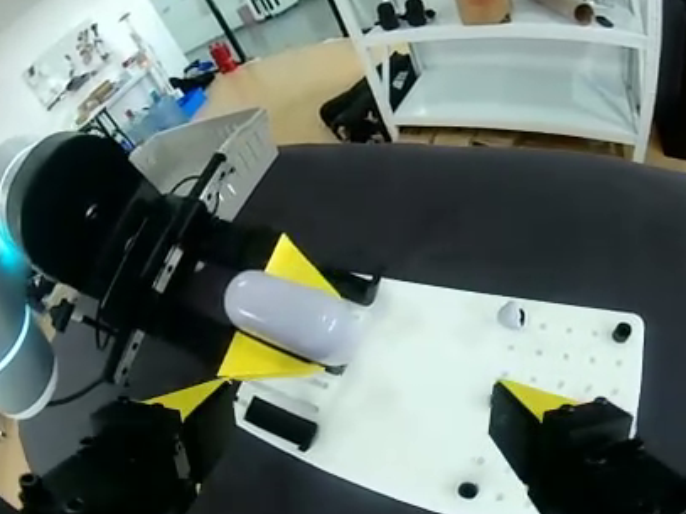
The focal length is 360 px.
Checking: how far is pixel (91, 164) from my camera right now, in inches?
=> 5.1 inches
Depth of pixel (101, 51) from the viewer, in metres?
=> 2.731 metres
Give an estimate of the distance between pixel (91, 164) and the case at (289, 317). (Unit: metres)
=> 0.116 metres
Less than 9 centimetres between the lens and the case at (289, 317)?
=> no
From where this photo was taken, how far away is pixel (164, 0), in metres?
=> 3.017 metres
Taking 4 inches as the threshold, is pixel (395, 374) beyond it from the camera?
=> yes
